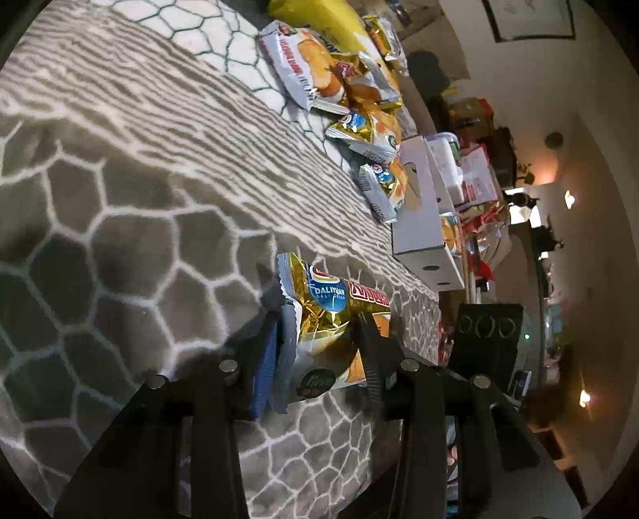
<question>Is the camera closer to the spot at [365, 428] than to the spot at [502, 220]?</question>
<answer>yes</answer>
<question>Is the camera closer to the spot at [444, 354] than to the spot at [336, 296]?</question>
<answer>no</answer>
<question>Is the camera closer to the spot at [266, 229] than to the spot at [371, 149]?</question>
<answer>yes</answer>
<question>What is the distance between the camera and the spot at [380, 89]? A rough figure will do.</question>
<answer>7 inches</answer>
